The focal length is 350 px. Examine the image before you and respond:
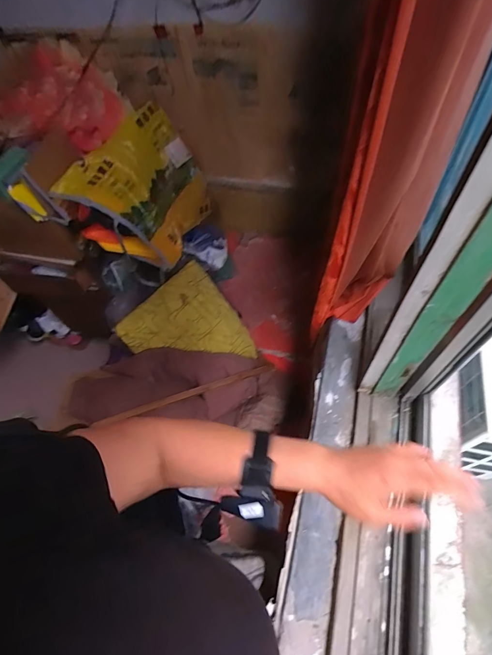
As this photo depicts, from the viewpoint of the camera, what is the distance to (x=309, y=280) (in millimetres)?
1705

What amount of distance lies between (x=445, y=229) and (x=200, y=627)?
467mm

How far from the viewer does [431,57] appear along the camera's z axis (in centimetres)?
50.7

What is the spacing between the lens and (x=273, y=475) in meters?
0.372

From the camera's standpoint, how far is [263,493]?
38.4 centimetres

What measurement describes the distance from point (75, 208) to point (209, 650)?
131.1cm

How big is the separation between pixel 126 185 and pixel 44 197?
27.5 centimetres

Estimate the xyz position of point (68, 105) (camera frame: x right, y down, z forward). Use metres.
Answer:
(-0.648, -0.808, 1.418)

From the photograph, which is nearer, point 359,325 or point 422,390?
point 422,390

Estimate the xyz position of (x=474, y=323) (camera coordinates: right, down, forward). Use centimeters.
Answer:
(38.7, -0.3, 57.3)

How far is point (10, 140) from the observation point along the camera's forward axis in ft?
4.528

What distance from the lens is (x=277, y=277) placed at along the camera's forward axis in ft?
5.892

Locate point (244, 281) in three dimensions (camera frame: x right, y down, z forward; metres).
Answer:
(0.000, -0.221, 1.826)

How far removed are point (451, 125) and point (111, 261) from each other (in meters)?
1.259

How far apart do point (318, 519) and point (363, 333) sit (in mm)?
529

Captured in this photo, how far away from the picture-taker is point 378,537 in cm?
70.4

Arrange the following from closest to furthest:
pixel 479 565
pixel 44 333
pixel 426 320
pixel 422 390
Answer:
pixel 426 320 → pixel 422 390 → pixel 479 565 → pixel 44 333

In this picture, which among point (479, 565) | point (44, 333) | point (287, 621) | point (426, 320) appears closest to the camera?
point (426, 320)

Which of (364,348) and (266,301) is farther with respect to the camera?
(266,301)

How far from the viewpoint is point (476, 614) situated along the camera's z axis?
1.461 metres

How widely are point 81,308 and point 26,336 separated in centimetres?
64.8

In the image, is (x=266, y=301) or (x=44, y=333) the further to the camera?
(x=44, y=333)

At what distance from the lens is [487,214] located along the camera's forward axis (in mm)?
389
